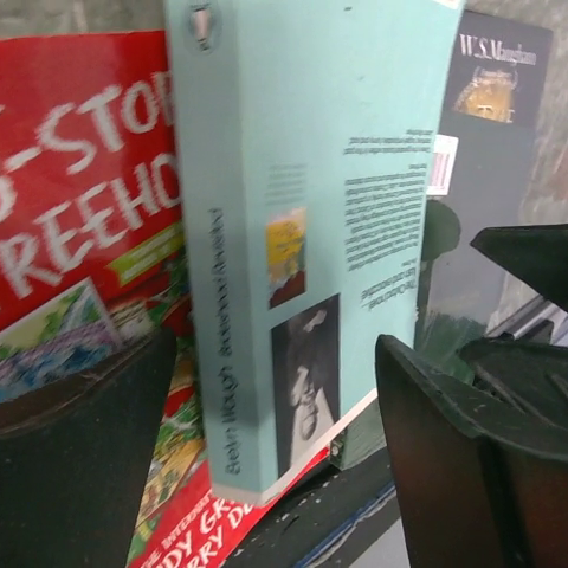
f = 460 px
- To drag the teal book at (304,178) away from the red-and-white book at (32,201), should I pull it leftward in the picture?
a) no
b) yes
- a) no
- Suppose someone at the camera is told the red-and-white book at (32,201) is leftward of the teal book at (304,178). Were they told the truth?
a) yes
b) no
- a) yes
